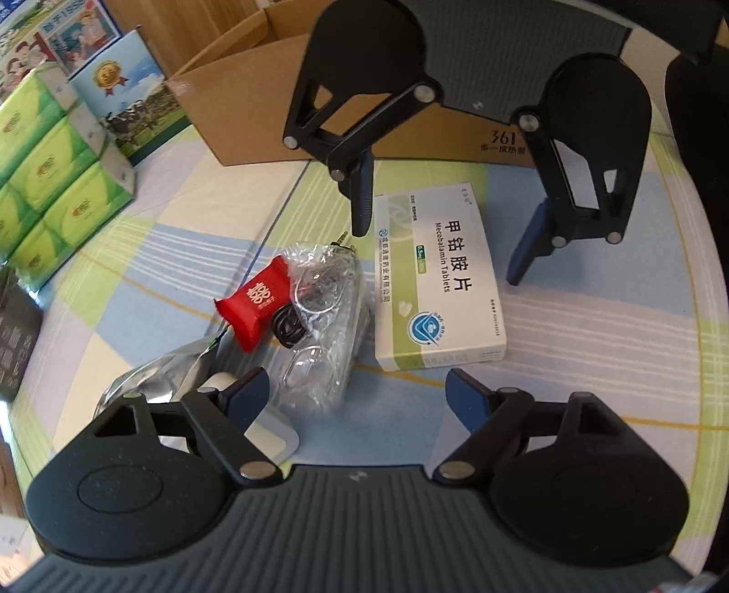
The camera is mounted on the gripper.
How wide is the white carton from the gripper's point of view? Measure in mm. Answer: 68
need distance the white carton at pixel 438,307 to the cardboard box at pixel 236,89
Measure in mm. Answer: 247
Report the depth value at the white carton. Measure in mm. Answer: 181
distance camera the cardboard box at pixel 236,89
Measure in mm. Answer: 246
